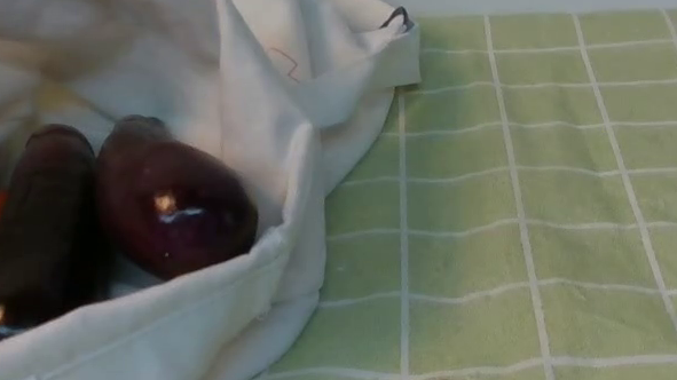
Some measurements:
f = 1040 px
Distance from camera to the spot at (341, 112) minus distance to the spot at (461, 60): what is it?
-0.086 meters

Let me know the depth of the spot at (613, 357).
0.348 meters

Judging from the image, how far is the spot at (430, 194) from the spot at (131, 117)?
0.126 meters

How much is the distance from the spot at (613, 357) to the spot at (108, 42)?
0.224 meters

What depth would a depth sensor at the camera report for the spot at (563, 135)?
0.466 meters

